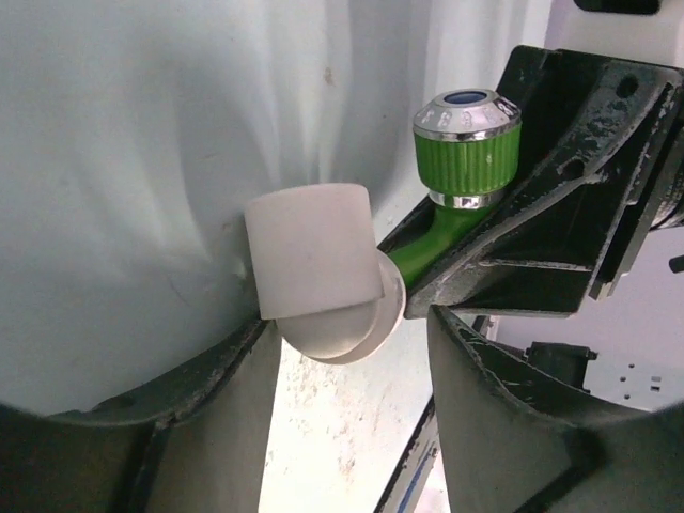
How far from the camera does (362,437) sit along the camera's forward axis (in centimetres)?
28.0

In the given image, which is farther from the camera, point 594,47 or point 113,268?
point 594,47

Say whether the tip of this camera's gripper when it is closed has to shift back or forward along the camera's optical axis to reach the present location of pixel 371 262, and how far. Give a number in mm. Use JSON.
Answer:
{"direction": "back", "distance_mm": 27}

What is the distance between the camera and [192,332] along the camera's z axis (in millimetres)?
123

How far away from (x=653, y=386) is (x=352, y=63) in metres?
0.463

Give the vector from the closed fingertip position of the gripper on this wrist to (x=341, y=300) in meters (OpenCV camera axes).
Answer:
(-0.004, -0.007, -0.033)

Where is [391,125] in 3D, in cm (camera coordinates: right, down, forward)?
(2.3, -6.0, 20.9)

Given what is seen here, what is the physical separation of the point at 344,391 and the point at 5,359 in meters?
0.172

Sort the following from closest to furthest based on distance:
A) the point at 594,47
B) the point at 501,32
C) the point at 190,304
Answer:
the point at 190,304
the point at 594,47
the point at 501,32

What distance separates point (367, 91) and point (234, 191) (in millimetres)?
82

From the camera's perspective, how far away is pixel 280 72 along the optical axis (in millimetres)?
130

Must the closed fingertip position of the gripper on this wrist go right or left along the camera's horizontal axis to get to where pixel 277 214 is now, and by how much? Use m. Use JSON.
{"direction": "left", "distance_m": 0.019}

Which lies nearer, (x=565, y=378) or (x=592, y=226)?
(x=592, y=226)

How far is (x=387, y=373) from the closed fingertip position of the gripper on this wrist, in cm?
15.9

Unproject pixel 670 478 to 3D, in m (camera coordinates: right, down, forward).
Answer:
(0.029, 0.020, 0.040)

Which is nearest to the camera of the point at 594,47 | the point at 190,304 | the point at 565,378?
the point at 190,304

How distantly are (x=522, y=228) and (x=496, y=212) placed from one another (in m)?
0.014

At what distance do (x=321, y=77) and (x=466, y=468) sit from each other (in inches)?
4.74

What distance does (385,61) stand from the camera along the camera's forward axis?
7.38 inches

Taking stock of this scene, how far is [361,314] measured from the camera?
0.404 ft

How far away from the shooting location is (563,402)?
7.1 centimetres

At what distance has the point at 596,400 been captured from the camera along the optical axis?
74 mm

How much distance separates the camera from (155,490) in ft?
0.204

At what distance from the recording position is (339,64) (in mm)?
157

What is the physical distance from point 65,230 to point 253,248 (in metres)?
0.047

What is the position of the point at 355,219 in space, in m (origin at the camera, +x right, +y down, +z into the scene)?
(0.003, -0.009, 0.119)

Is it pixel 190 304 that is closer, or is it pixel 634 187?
pixel 190 304
